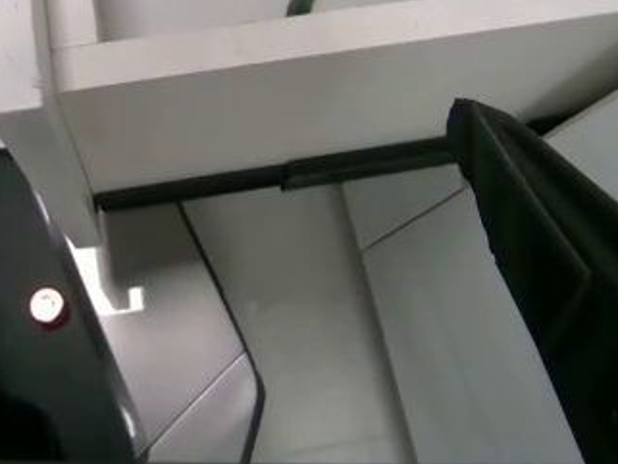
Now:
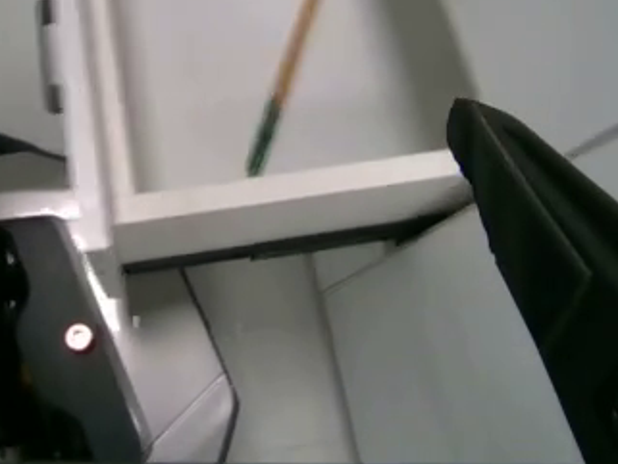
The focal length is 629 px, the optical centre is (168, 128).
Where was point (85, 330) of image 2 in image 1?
[55, 295]
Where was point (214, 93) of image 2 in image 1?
out of view
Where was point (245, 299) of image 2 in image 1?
[265, 264]
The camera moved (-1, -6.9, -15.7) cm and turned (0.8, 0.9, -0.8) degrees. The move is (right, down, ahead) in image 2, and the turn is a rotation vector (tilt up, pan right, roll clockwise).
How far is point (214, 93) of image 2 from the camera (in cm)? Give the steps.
Same point in image 1: out of view, so can't triangulate
Estimated depth ≈ 57.0 cm
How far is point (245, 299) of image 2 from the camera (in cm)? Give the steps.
Same point in image 1: (265, 264)
Lens distortion: small
Corrected for the turn = (265, 264) rotated by (-0.8, -0.9, 0.8) degrees = (253, 274)
Shift in y = 274 − 299 = -25 px
Pixels from centre = 274 − 128 = 146 px
Depth = (focal length × move down − pixels from centre × move ahead) / shift = (629 × (-6.9) − 146 × (-15.7)) / (-25) = (-4340.1 − (-2292.2)) / (-25) = -2047.9 / (-25) = 81.9 cm
